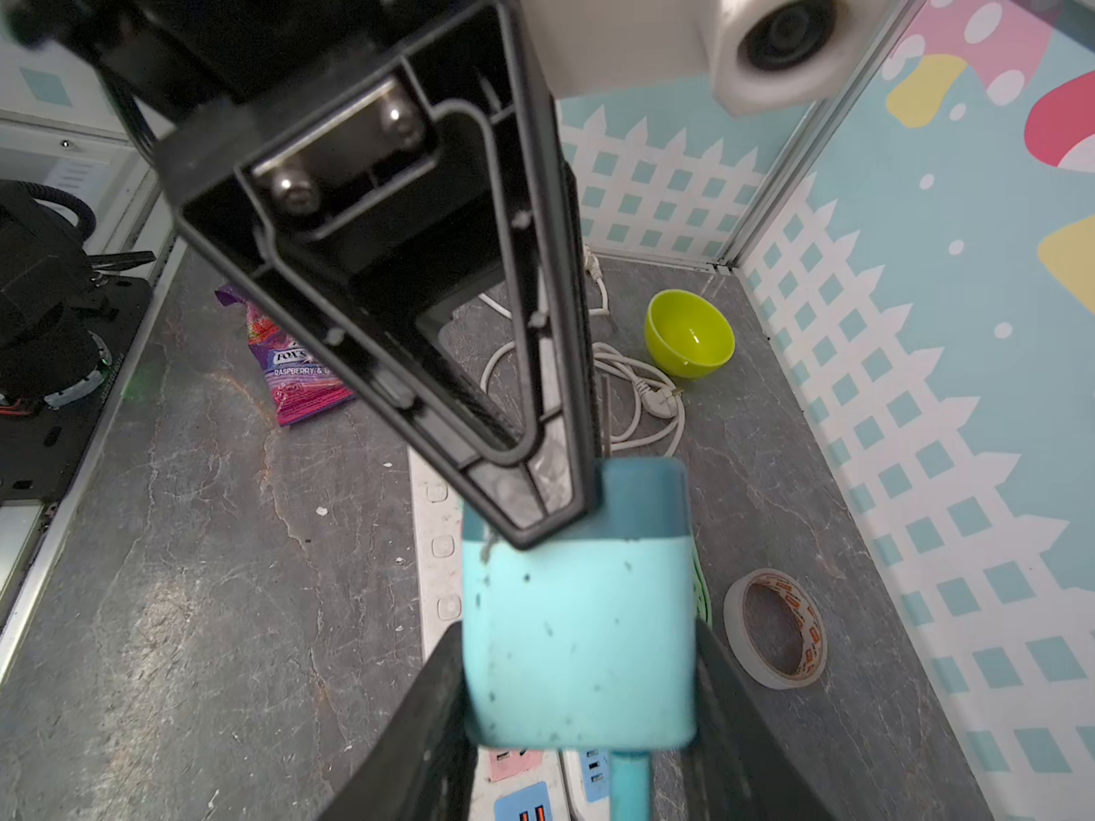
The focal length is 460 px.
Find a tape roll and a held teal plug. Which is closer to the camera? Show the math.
Tape roll: at (777, 631), depth ≈ 43.1 cm
Held teal plug: at (578, 624), depth ≈ 8.1 cm
Depths: 8.1 < 43.1
Closer to the camera: held teal plug
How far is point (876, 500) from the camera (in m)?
0.557
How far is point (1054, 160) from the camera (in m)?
0.412
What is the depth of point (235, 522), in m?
0.345
